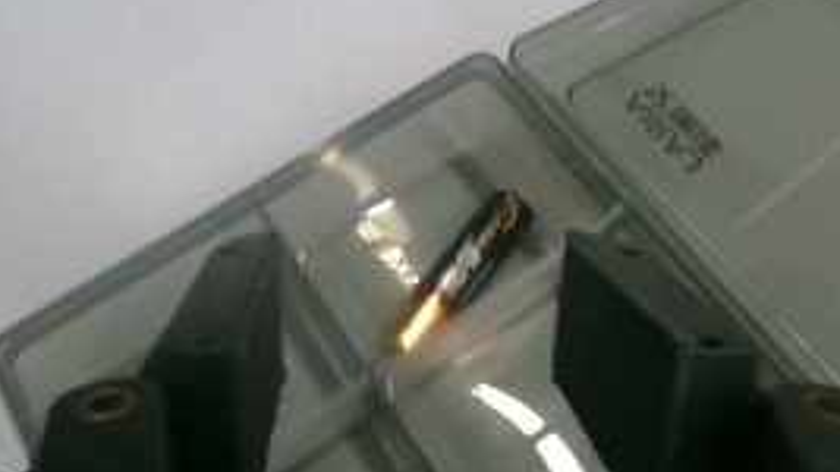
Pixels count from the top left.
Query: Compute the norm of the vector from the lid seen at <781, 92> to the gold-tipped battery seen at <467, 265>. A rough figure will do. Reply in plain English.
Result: distance from the lid seen at <781, 92> to the gold-tipped battery seen at <467, 265> is roughly 11 cm
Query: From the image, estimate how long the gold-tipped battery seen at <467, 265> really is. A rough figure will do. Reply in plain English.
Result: The physical length of the gold-tipped battery seen at <467, 265> comes to roughly 5 cm.
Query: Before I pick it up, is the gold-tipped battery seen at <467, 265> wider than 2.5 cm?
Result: no
